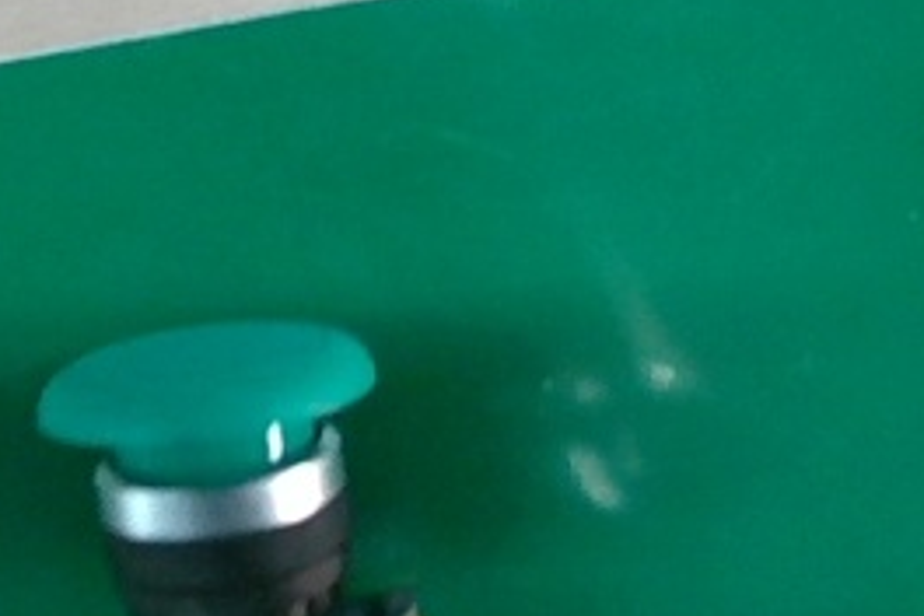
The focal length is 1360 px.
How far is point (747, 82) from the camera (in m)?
0.169
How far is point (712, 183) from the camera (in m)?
0.171
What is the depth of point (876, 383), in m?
0.175
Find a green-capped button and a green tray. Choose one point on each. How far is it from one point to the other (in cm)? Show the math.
Green-capped button: pixel (194, 404), depth ≈ 15.5 cm
Green tray: pixel (803, 281), depth ≈ 17.3 cm
Difference across the image ≈ 7.6 cm
Depth difference = 17.3 − 15.5 = 1.8 cm
Total distance = √(difference across the image² + depth difference²) = √(7.6² + 1.8²) = 7.8 cm
